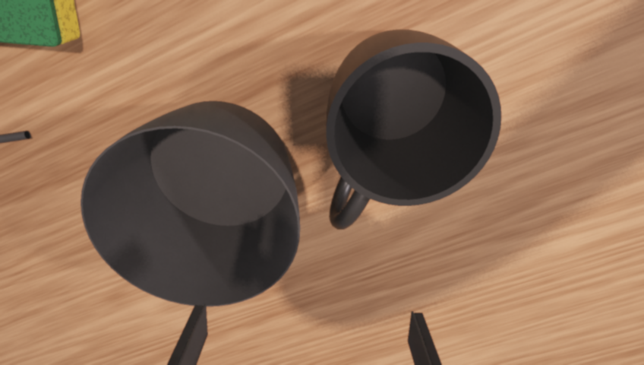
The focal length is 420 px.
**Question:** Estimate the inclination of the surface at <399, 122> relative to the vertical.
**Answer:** around 90 degrees

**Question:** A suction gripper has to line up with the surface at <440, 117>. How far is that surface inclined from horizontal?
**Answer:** around 79 degrees

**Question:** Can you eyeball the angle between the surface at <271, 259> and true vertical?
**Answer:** around 8 degrees

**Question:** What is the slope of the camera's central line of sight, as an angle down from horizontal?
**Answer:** around 61 degrees

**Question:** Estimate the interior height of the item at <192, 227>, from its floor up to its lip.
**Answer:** around 68 mm

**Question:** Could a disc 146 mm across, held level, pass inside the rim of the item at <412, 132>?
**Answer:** nope

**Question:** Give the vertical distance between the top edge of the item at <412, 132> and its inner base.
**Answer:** around 65 mm

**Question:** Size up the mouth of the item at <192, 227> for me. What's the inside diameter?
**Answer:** around 112 mm

